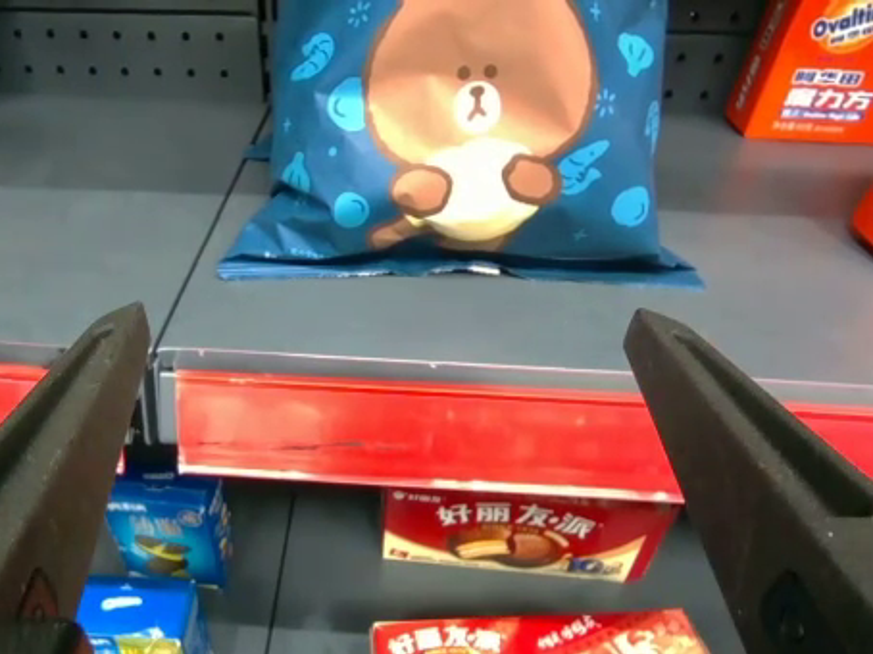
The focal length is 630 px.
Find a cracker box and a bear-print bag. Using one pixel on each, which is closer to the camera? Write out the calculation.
Cracker box: at (573, 537), depth ≈ 56.1 cm
Bear-print bag: at (468, 108), depth ≈ 23.6 cm
Compare the depths: 23.6 < 56.1
Closer to the camera: bear-print bag
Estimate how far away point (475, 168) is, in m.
0.243
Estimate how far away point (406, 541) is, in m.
0.595
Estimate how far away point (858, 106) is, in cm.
40.5
